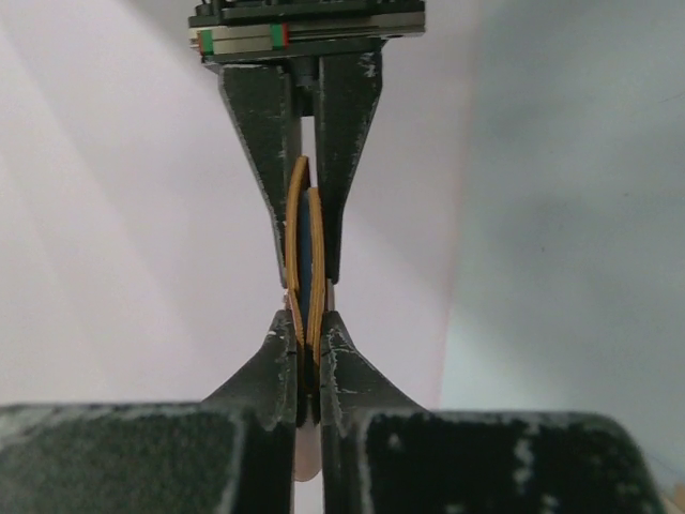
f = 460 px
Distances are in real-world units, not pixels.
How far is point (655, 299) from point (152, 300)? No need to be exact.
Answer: Looks like 64 cm.
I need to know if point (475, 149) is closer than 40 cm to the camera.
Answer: no
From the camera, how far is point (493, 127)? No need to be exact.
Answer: I'd estimate 63 cm.
